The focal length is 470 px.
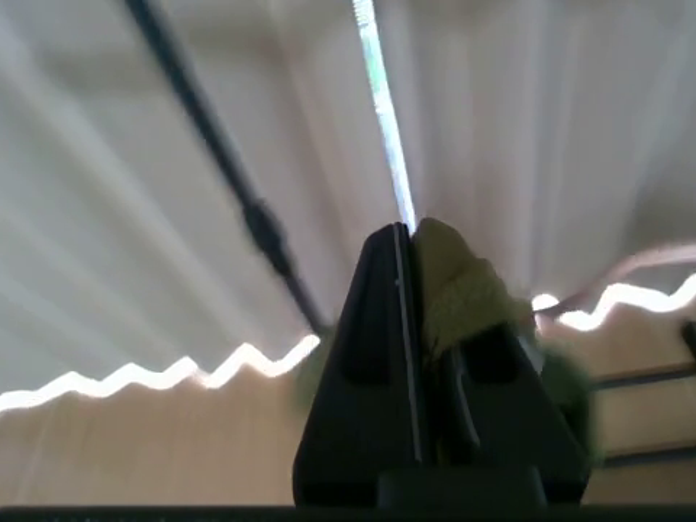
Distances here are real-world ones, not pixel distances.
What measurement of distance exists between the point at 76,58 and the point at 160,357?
0.866m

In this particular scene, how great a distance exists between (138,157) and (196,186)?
101 mm

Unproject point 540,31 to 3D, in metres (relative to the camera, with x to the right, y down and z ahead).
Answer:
(0.232, -0.279, 0.561)

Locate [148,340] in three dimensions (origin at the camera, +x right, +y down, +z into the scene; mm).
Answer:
(-486, 191, 1188)

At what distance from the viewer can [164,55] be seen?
31.3cm

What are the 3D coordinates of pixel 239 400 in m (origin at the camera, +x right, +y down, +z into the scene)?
(-0.280, 0.360, 1.249)

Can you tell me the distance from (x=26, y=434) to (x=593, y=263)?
1519mm

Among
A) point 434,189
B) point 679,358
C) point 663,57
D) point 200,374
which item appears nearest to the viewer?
point 663,57

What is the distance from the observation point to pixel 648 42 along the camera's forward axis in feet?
1.901

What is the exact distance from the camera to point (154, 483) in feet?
3.893

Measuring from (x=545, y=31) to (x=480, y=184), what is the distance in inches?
10.68

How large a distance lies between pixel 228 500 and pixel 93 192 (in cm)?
75.5

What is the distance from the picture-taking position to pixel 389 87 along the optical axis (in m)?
0.620

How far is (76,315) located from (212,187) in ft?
1.790

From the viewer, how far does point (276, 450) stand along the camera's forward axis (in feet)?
3.784

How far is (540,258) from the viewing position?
3.101 feet

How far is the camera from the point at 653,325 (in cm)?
107.5

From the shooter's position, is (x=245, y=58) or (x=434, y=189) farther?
(x=434, y=189)

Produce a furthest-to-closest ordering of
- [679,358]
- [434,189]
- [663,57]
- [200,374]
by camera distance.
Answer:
[200,374] > [679,358] > [434,189] > [663,57]

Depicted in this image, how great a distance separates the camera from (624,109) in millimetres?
658

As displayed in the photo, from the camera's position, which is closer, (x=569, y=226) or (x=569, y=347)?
(x=569, y=226)

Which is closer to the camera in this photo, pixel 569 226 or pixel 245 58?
pixel 245 58

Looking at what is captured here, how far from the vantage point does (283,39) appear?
0.610 meters
